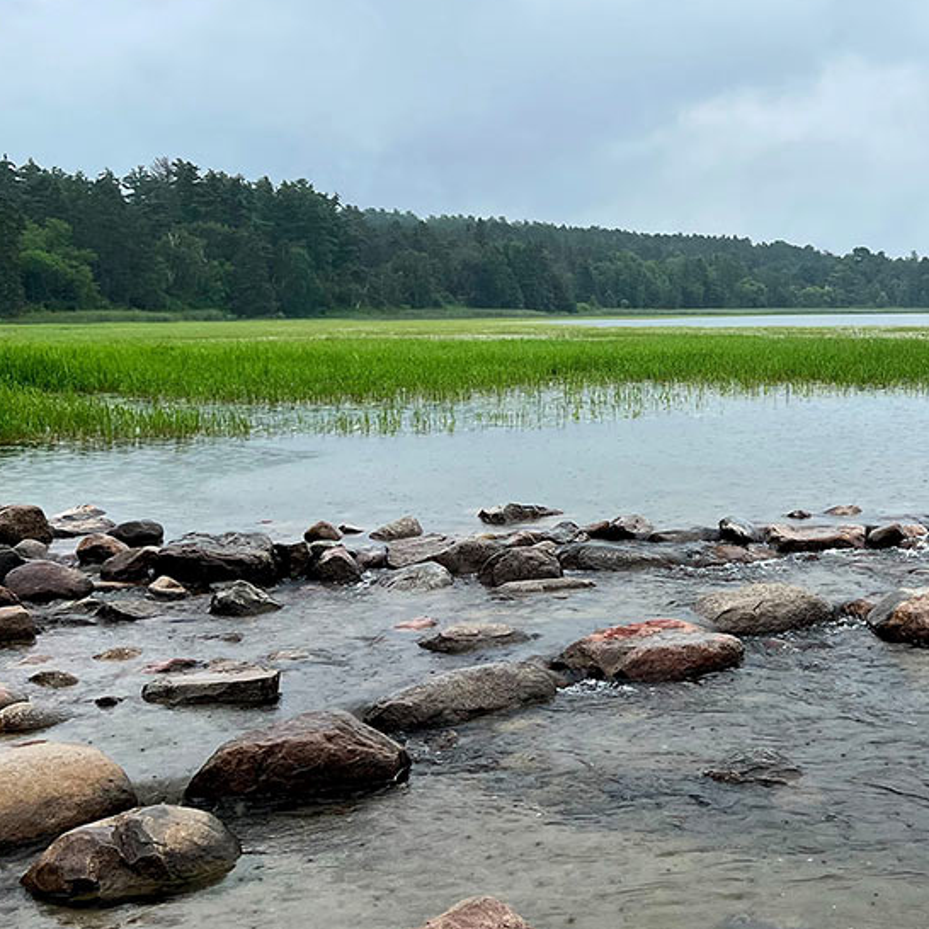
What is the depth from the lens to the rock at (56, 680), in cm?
775.0
